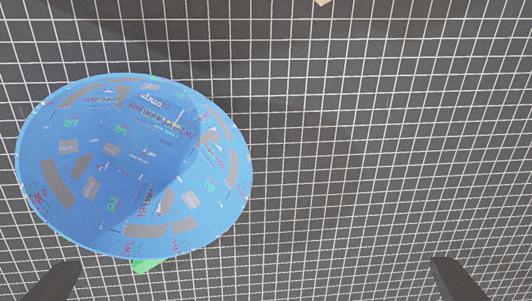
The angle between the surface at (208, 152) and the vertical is 40°.
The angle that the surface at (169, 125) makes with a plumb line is 90°.
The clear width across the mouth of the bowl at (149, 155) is 106 millimeters.
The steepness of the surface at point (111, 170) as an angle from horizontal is 48°.
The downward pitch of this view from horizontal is 57°.
